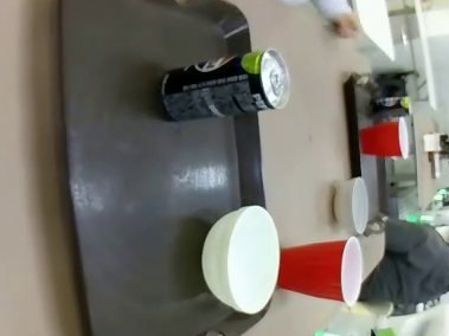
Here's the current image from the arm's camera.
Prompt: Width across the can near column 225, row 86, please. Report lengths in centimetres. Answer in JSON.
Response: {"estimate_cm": 5.2}

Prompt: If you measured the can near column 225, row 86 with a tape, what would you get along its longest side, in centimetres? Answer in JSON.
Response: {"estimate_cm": 11.9}

